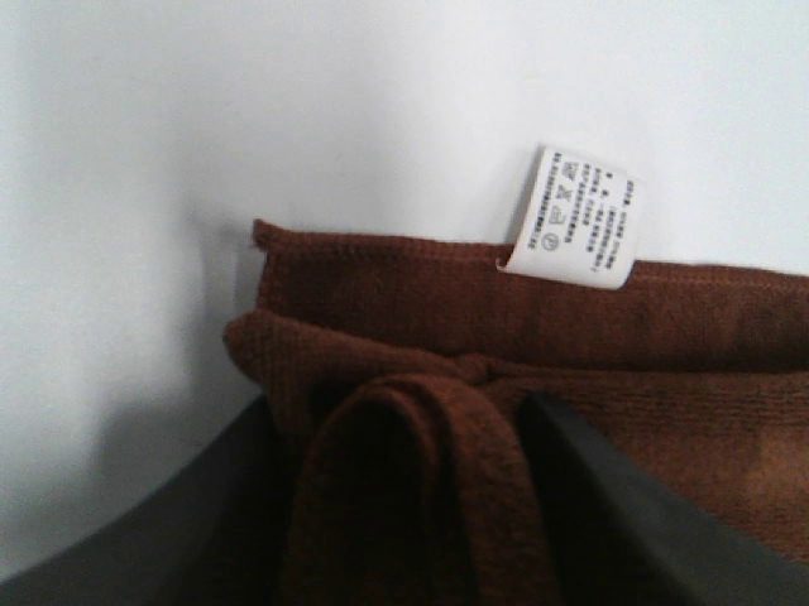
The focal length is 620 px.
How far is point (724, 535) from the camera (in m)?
0.073
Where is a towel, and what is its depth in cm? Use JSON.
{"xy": [397, 354], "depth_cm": 11.1}
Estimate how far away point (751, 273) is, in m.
0.155
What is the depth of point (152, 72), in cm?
12.2
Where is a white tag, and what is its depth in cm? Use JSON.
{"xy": [577, 239], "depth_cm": 13.9}
